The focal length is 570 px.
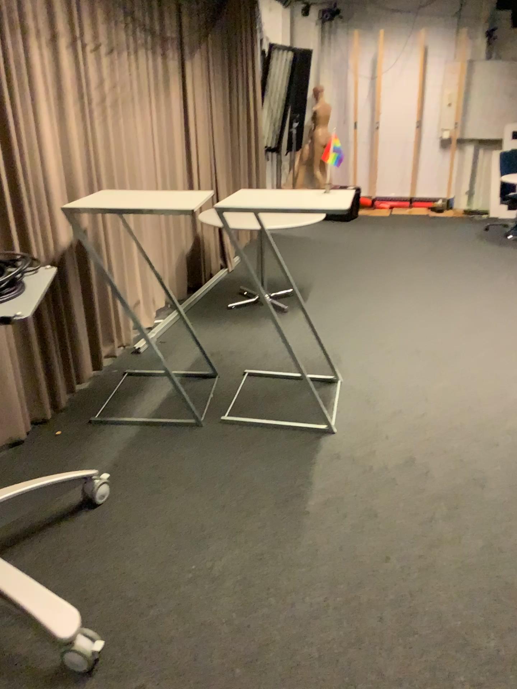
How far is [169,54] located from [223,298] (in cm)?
186

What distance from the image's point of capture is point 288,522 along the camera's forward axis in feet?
7.27

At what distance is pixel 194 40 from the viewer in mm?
4480

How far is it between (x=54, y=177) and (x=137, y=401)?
1.24m

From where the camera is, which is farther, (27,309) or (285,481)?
(285,481)

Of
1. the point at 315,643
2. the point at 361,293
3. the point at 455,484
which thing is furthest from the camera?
the point at 361,293

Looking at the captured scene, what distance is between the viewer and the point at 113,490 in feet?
7.92

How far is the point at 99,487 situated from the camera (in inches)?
91.1

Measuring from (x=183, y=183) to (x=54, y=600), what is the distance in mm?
3566

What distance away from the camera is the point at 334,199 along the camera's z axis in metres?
2.45

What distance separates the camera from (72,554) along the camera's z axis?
2.08m

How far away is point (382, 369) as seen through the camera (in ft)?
11.4

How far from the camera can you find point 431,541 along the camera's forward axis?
6.92 feet

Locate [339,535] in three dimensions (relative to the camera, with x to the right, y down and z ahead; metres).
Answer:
(0.31, 0.75, 2.14)

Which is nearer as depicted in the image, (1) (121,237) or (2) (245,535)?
(2) (245,535)

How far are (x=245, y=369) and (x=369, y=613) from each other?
1.87 m

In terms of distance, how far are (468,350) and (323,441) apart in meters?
1.50

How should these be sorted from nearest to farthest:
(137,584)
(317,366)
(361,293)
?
(137,584)
(317,366)
(361,293)

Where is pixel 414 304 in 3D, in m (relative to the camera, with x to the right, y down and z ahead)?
(1.27, -0.27, 4.61)

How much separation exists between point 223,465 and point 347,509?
1.98ft

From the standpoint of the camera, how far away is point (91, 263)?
327 centimetres

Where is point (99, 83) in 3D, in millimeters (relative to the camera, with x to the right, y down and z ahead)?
(-894, -1437, 3234)

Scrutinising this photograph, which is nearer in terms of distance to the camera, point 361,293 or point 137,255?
point 137,255
